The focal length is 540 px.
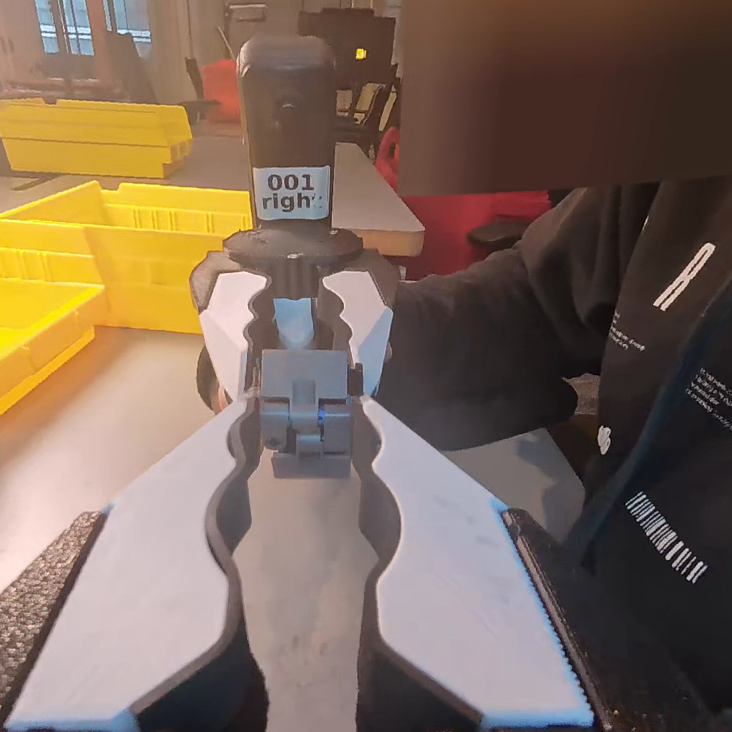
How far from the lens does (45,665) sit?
5.9 centimetres

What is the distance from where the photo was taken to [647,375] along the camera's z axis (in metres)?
0.28

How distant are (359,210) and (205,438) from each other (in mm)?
783

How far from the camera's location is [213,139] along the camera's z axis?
59.30 inches

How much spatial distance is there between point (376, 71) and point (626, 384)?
5076mm

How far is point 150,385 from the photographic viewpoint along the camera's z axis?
451 millimetres

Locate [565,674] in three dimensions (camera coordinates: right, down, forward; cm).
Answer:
(2.5, 3.9, 6.5)

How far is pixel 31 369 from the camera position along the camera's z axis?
39.3cm

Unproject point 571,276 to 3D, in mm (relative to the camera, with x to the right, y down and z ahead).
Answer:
(140, -57, 409)

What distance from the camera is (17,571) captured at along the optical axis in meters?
0.26

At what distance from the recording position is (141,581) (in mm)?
74

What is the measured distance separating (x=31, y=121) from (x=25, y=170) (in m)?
0.08

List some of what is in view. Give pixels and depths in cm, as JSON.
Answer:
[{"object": "small grey brick assembly", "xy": [305, 422], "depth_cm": 13.7}]

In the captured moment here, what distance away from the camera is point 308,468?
145 millimetres
